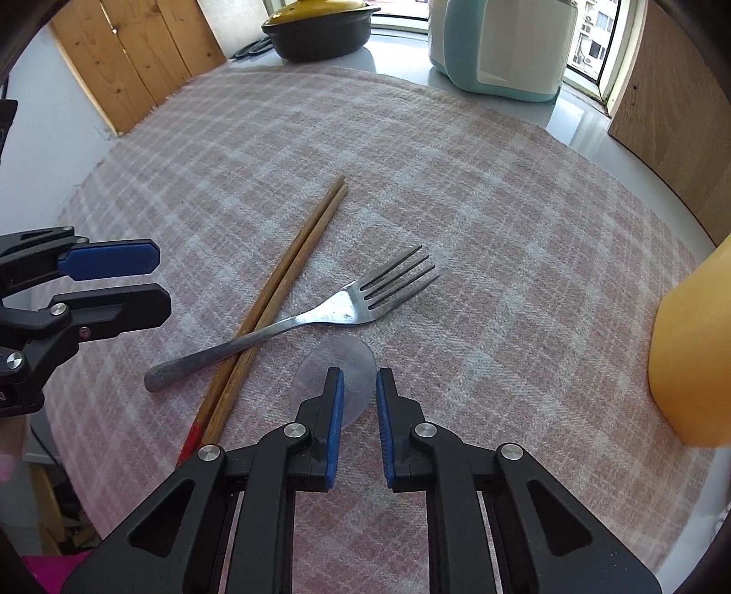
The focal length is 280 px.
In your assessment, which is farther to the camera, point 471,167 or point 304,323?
point 471,167

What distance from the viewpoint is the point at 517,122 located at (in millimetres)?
190

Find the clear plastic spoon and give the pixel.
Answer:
(352, 356)

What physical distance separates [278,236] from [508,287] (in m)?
0.138

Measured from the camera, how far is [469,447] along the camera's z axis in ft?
0.235

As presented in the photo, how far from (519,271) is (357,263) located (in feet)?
0.304

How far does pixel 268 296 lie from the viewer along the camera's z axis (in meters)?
0.149

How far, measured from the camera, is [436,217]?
0.158 metres

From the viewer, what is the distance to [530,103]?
8.24 inches

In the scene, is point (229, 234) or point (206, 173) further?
point (206, 173)

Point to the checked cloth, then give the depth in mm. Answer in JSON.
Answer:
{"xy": [503, 256], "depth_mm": 145}

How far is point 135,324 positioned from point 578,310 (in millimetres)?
221

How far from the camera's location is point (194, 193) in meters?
0.195

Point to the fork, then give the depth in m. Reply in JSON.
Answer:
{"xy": [293, 325], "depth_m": 0.139}

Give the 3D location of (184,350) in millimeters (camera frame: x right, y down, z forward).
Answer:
(-106, 28, 145)

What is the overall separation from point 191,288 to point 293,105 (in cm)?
20.7

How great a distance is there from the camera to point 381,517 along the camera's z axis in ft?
0.340

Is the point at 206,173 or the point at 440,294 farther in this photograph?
the point at 206,173

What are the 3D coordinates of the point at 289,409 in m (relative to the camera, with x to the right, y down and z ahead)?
(-0.035, 0.051, 0.128)

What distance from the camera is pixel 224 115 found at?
245mm
